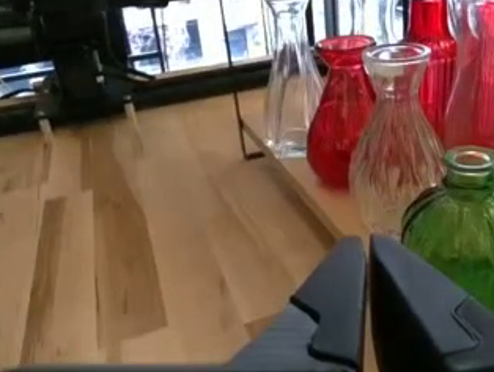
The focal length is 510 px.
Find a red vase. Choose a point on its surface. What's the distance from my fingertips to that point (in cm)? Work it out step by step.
Where the fingertips would meet: pixel (366, 256), depth ~ 10.9 cm
Red vase: pixel (340, 119), depth ~ 35.9 cm
Forward = object depth - fingertip depth = 35.9 - 10.9 = 25.0 cm
Right of the fingertips ~ 0.6 cm
Down from the fingertips ~ -5.4 cm
Total distance = sqrt(forward**2 + right**2 + down**2) = sqrt(25.0**2 + 0.6**2 + (-5.4)**2) = 25.6 cm
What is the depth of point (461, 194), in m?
0.228
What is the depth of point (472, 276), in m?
0.221
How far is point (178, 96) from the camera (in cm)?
73.0
